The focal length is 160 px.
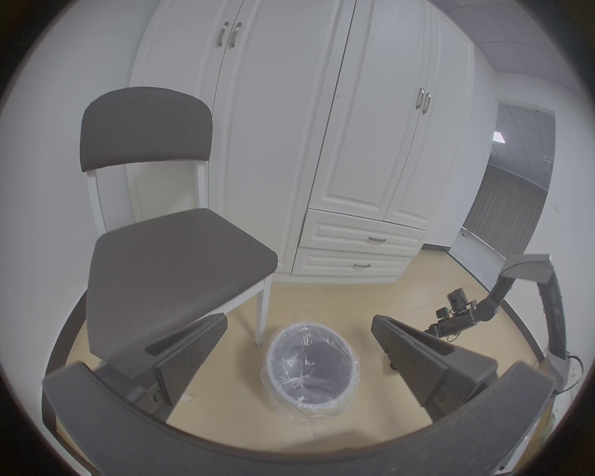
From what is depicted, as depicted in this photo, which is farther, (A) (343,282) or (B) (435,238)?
(B) (435,238)

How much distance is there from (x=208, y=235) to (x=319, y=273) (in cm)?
63.8

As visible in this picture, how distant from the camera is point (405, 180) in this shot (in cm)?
64.4

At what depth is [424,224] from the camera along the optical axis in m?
0.80

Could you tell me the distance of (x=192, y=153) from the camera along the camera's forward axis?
1.309ft

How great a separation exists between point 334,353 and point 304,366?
4.44 inches

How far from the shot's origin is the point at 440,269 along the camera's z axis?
4.554 ft

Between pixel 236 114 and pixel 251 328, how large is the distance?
0.81 meters

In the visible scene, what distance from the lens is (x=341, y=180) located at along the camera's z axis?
0.61 meters

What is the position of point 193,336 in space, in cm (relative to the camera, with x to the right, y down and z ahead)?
(-4.9, 4.6, 6.1)

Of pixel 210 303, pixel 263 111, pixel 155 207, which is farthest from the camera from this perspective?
pixel 155 207

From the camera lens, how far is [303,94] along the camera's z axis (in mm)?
428

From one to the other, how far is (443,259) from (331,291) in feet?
6.03

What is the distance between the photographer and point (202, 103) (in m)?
0.35

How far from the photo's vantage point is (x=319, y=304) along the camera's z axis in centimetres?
79.3

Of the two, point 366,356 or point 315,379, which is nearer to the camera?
point 315,379

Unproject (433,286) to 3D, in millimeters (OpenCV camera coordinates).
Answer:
(1168, 415, 1090)

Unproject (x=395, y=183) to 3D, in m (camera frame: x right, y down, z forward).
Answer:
(0.451, -0.251, 0.649)

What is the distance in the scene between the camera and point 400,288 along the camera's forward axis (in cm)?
100.9

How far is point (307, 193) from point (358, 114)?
365 mm

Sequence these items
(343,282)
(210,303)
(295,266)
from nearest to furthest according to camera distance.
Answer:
(210,303) < (295,266) < (343,282)

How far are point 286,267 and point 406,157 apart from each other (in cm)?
78.1
